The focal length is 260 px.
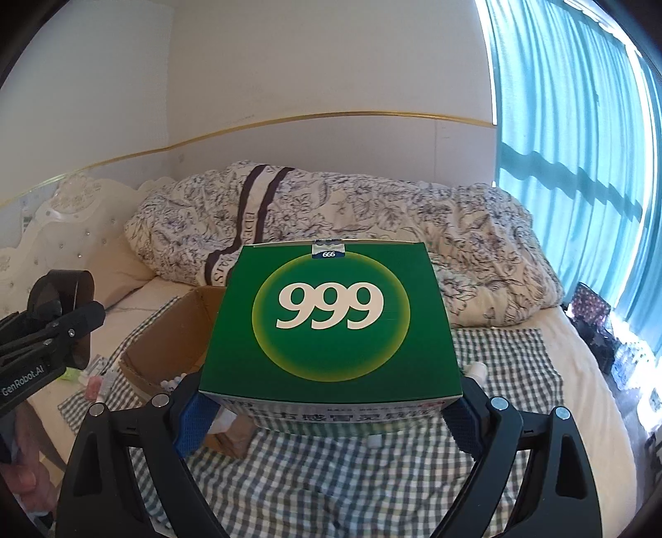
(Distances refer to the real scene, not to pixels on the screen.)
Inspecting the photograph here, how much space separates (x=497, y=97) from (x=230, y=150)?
5.068 ft

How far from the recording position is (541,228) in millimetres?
1125

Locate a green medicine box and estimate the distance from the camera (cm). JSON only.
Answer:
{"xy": [331, 319], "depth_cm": 9.0}

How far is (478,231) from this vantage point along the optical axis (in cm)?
63.2

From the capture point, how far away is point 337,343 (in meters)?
0.08

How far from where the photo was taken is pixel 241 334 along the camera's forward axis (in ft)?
0.29

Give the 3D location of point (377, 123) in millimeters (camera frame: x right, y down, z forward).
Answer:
(231, -762, 1086)

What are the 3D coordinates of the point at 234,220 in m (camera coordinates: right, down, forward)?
(-0.359, -0.215, 0.892)

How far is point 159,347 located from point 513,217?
1.06 m

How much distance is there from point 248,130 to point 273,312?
4.944ft

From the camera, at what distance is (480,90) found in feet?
2.78

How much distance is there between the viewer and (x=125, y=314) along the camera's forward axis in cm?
65.3

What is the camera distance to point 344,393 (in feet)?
0.24

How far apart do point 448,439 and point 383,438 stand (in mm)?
107

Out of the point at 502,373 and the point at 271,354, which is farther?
the point at 502,373

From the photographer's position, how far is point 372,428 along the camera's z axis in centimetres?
9.8

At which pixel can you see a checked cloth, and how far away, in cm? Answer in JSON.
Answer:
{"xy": [315, 484], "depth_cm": 27.2}

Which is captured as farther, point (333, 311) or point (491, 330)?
point (491, 330)

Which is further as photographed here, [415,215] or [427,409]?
[415,215]
